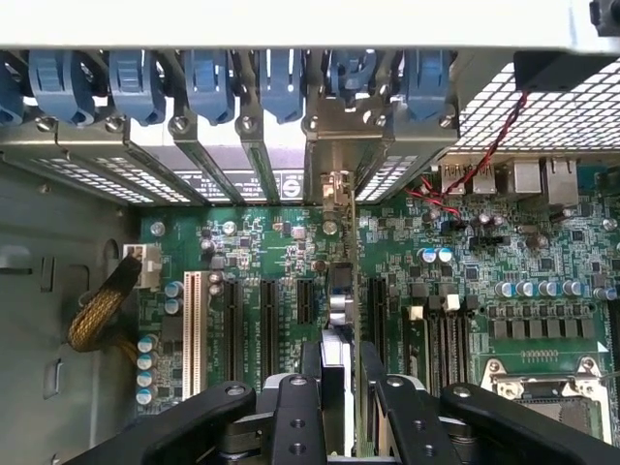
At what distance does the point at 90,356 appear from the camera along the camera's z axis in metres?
0.180

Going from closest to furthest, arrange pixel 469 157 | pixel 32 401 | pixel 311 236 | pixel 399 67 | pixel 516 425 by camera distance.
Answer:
1. pixel 516 425
2. pixel 399 67
3. pixel 32 401
4. pixel 469 157
5. pixel 311 236

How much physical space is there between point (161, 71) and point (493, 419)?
126 mm

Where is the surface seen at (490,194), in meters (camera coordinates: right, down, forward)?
(0.102, -0.024, 0.214)

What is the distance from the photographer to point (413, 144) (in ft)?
0.393

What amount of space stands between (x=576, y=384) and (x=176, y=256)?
0.240m

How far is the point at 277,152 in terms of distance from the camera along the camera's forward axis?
0.429ft

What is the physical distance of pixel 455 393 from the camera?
0.101 m

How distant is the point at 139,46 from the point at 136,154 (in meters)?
0.059

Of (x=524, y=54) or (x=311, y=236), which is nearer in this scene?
(x=524, y=54)

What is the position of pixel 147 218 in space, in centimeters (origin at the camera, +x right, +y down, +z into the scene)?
(-9.4, -1.1, 22.2)

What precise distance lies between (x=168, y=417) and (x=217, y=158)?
8.4 cm

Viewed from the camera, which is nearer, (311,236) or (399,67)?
(399,67)

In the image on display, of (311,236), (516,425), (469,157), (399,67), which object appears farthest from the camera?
(311,236)

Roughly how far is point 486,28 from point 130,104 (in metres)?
0.090

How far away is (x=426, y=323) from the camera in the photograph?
19.4cm

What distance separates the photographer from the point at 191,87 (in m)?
0.103

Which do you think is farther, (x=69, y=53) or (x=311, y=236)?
(x=311, y=236)

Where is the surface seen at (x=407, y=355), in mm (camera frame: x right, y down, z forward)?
(56, 67, 216)

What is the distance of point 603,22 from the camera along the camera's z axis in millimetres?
78

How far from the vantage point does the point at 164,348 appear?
21.2cm

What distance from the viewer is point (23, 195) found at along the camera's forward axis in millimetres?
138

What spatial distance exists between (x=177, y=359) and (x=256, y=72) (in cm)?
16.7
